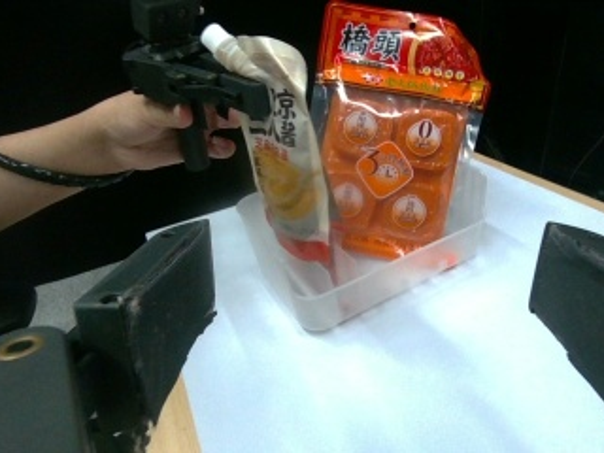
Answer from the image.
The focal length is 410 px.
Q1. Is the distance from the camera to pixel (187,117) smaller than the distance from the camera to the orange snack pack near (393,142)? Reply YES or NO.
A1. YES

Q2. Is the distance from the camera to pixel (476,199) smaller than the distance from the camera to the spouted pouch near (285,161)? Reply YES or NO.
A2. NO

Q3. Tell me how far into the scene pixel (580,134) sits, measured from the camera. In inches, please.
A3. Approximately 53.9 inches.

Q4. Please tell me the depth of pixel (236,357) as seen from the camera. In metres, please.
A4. Roughly 0.371 metres.

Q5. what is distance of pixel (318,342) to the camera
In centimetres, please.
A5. I'd estimate 37.0 centimetres.

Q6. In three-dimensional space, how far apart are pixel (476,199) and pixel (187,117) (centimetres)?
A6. approx 29.1 centimetres

